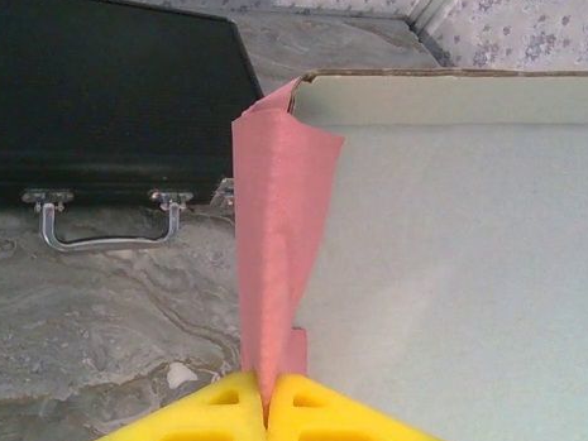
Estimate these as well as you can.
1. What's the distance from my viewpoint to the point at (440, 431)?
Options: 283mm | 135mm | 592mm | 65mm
135mm
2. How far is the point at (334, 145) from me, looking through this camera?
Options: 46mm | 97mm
97mm
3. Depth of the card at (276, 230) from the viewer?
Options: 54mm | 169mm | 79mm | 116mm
79mm
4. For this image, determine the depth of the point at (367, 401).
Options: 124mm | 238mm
124mm
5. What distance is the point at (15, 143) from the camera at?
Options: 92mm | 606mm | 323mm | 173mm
323mm
